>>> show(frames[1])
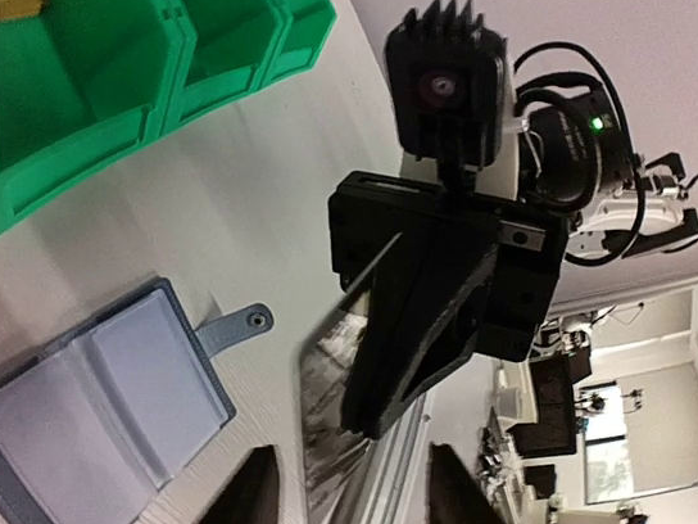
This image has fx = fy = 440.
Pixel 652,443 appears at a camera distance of 146.9 inches.
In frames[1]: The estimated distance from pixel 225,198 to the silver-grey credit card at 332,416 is 9.0 inches.
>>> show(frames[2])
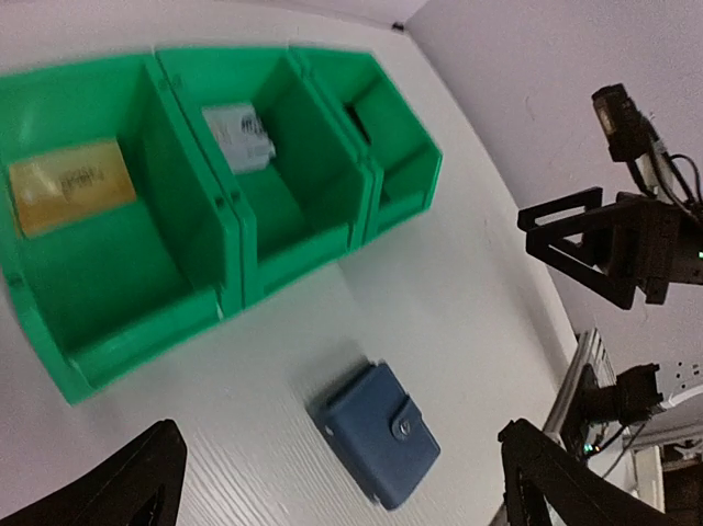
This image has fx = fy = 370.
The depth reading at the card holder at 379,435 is 10.3 inches.
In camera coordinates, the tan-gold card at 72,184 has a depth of 7.9 inches.
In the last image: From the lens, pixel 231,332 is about 9.7 inches away.
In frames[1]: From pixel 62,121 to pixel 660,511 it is 210.9 inches.
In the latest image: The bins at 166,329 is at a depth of 7.5 inches.
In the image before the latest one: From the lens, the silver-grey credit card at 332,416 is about 5.3 inches away.
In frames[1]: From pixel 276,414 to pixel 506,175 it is 9.4 inches.
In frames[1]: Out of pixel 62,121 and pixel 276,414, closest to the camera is pixel 62,121.
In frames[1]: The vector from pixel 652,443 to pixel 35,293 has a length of 210.8 inches.
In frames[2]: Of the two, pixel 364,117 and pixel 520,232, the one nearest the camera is pixel 364,117.
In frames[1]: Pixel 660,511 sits 129.4 inches from the camera.
